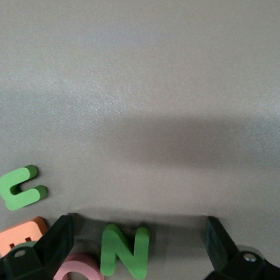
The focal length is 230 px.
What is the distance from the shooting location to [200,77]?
0.133 m

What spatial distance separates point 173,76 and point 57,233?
0.372ft

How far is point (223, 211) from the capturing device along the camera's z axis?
0.455 feet

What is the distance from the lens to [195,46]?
13.2 cm

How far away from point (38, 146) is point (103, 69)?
0.211 feet

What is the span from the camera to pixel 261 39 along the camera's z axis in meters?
0.128

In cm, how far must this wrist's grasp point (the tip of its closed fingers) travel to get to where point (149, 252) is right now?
2.1

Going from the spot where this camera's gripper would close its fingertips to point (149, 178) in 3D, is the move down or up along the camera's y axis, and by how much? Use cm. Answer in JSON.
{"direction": "up", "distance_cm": 4.0}

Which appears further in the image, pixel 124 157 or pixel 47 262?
pixel 124 157

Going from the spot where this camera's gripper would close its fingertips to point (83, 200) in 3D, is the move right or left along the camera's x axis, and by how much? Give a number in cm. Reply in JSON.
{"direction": "left", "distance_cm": 3.7}

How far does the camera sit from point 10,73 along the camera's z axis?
0.478 feet

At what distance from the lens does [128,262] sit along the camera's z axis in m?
0.140

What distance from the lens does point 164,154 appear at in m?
0.140

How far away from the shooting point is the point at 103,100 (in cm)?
14.1

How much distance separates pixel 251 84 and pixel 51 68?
0.122 m

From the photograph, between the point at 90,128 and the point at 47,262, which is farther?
the point at 90,128

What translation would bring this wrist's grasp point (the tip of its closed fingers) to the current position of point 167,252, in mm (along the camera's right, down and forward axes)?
(18, 9, -19)

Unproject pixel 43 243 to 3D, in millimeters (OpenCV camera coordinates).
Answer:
(-50, 53, 119)

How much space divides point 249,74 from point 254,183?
6.6cm

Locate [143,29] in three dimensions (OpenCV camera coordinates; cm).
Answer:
(0.2, -6.6, 13.5)

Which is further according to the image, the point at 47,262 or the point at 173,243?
the point at 173,243

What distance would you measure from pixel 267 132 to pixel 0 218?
0.595 feet

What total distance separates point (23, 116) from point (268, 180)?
159mm

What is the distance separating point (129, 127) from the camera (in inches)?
5.54

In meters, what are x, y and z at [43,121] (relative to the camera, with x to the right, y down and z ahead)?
(-0.061, -0.012, 0.146)
